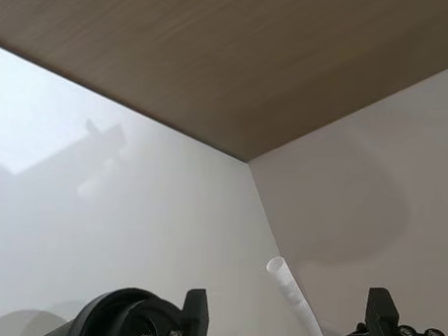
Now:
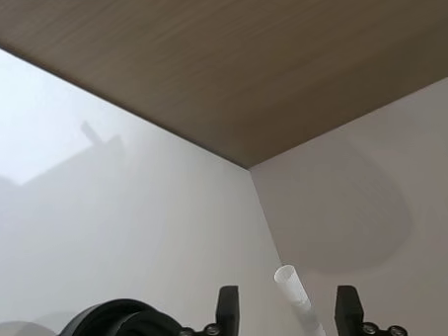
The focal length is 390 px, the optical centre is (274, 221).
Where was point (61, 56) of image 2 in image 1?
[65, 57]
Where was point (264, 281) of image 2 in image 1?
[260, 270]
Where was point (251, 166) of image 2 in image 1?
[249, 159]
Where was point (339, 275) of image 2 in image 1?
[336, 265]
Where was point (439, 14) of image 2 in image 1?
[432, 10]
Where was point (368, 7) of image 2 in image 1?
[362, 5]
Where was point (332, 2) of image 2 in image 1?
[326, 1]
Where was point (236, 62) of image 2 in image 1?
[233, 60]
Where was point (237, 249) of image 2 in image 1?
[236, 241]
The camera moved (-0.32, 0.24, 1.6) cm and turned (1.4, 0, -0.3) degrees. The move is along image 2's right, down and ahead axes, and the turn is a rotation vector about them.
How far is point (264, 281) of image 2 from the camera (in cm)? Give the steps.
Same point in image 1: (260, 270)
Lens distortion: small
Corrected for the turn = (260, 270) rotated by (-1.4, 0, 0.3) degrees = (260, 280)
Parallax in x = 260 − 264 = -4 px, too small to triangulate
Estimated depth ≈ 67.5 cm
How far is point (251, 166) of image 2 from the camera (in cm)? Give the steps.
Same point in image 1: (249, 159)
Lens distortion: small
Corrected for the turn = (249, 159) rotated by (-1.4, 0, 0.3) degrees = (249, 169)
Parallax in y = 169 − 166 = 3 px, too small to triangulate
Estimated depth ≈ 78.4 cm
